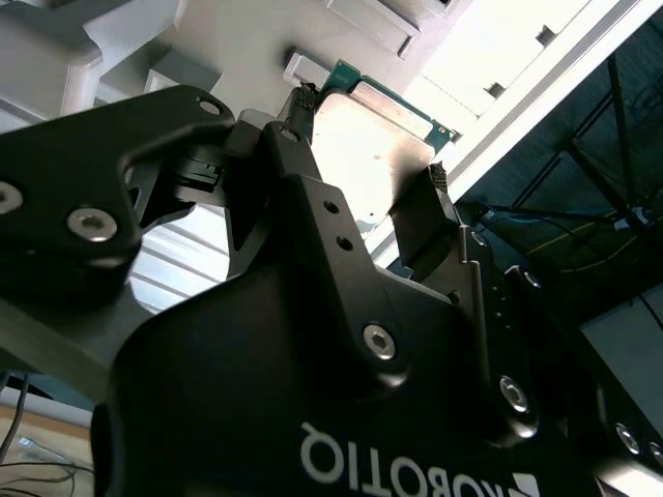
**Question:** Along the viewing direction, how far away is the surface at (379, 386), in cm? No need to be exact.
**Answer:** Close to 7 centimeters.

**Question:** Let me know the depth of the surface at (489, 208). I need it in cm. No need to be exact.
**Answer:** I'd estimate 126 centimeters.

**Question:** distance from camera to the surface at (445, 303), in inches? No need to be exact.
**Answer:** About 4 inches.

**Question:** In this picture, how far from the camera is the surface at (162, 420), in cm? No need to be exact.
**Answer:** Roughly 5 centimeters.

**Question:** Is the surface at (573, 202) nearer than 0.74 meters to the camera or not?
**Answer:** no

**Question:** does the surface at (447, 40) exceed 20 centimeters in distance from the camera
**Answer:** yes

